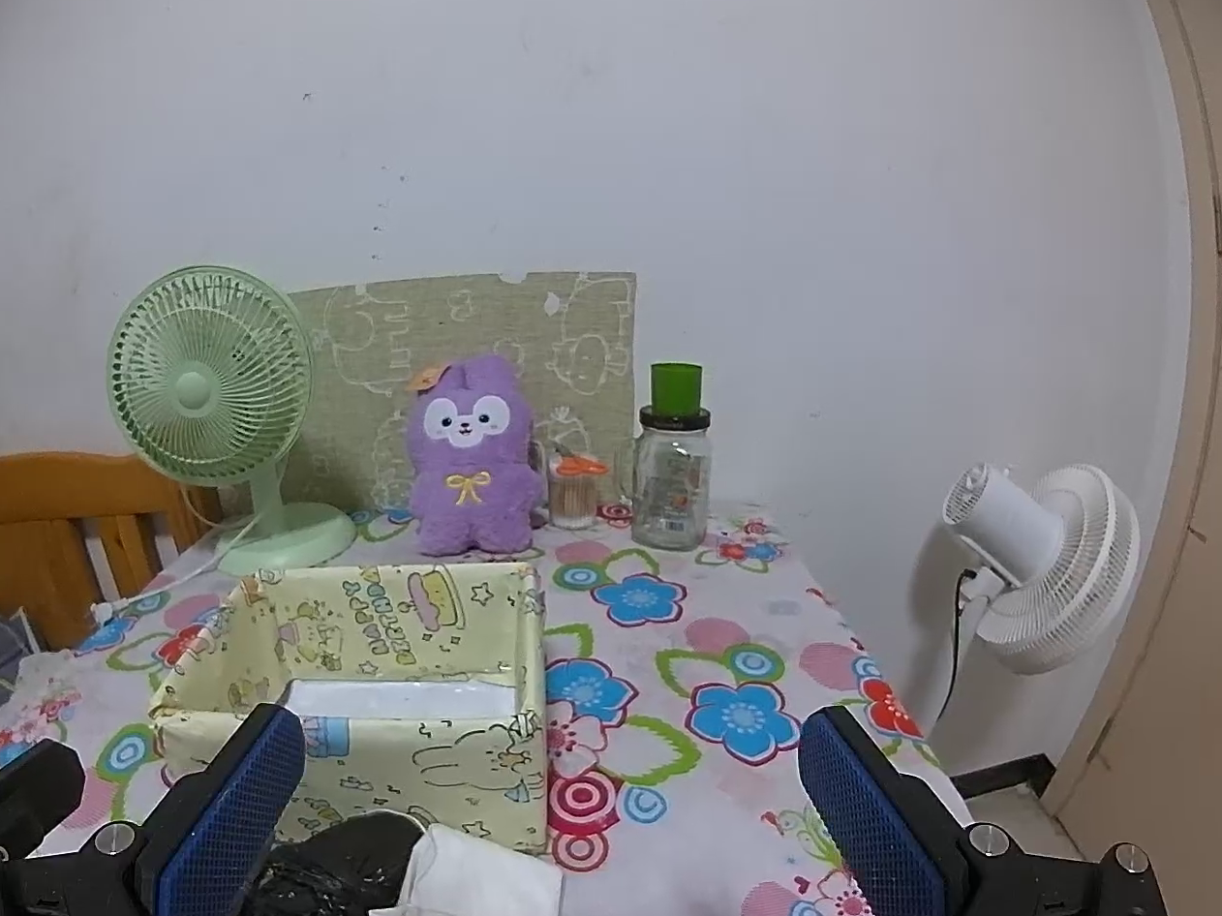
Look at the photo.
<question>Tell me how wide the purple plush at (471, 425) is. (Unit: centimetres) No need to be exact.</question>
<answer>13 cm.</answer>
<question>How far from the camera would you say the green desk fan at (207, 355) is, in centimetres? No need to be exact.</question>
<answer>45 cm.</answer>
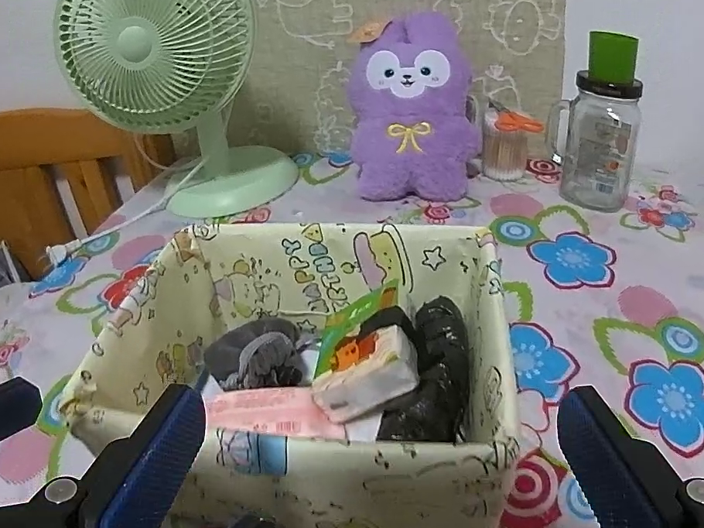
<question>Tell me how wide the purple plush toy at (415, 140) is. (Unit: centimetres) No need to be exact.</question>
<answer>12 cm.</answer>
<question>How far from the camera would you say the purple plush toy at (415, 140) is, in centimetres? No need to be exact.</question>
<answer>48 cm.</answer>
